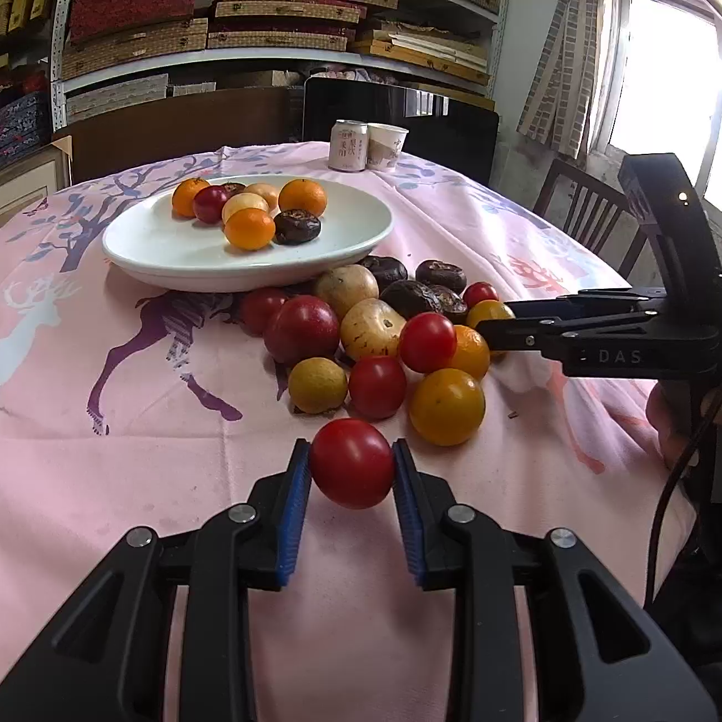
Would a gripper starting at the right edge of the image have less or more risk of hitting the white plate @ (165, 249) than one at the left edge?
Answer:
less
Say the white plate @ (165, 249) is blown rightward. Does it drift toward the middle or the edge of the image?
Answer:
the middle
